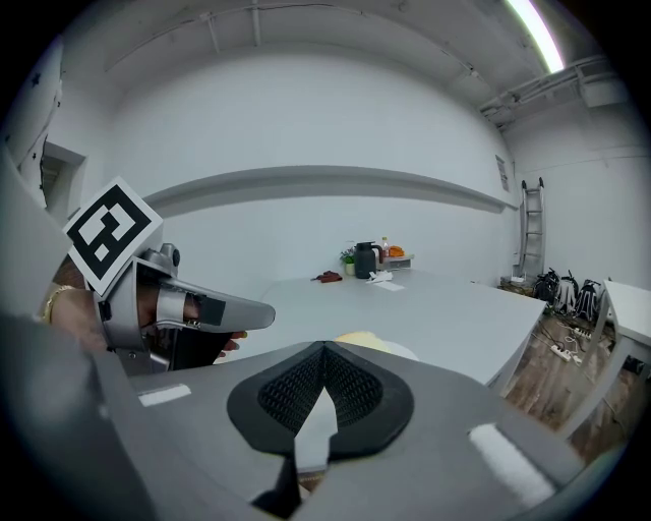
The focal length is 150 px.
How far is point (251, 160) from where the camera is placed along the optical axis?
31.51 inches

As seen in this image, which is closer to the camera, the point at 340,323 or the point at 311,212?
the point at 340,323

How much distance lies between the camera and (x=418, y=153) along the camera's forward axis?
1002 millimetres

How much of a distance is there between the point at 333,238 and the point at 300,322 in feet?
2.373

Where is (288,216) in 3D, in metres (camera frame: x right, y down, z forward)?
(-0.257, -0.306, 1.009)

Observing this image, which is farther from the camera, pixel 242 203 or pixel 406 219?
pixel 406 219

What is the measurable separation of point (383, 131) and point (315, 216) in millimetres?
862

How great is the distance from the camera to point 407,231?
119.3 centimetres

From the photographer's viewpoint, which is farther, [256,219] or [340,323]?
[256,219]

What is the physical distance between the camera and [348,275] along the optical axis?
1047 millimetres

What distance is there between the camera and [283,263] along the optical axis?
1.029m

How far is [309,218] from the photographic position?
3.404 ft

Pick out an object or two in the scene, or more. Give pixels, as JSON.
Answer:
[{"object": "bread", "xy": [356, 337]}, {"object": "plate", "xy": [401, 352]}]

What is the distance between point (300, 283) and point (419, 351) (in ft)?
2.482

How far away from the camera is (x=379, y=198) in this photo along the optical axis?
112.5 cm

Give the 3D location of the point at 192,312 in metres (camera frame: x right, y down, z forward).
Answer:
(-0.103, 0.040, 0.094)

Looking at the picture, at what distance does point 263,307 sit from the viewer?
137 mm

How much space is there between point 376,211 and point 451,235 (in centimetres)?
90.9
